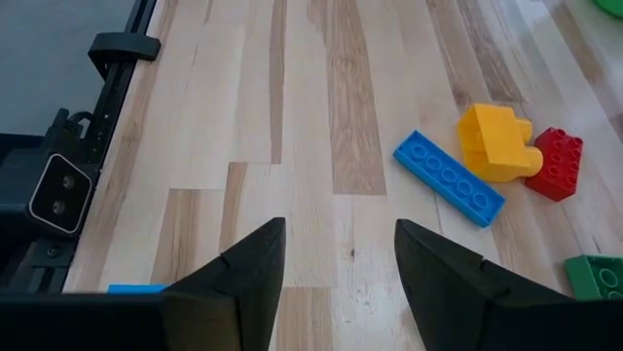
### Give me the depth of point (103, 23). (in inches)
55.4 inches

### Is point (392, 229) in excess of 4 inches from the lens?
yep

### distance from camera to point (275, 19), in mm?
356 millimetres

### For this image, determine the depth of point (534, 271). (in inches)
9.9 inches

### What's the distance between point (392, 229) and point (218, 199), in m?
0.142 metres

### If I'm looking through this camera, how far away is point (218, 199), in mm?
250 millimetres

